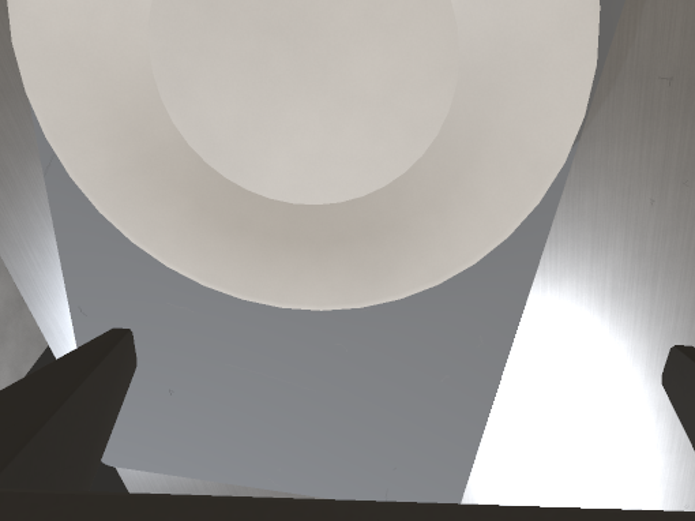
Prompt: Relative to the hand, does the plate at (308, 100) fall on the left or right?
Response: Left.

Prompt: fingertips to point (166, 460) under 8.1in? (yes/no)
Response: no

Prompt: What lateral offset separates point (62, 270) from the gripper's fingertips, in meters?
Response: Estimate: 0.153m to the left.

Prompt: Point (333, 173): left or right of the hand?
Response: Left, I think.

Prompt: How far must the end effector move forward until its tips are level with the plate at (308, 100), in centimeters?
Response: 15.0cm along the approach axis.

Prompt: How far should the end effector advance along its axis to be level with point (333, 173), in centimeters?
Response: Point (333, 173): 15.3cm.

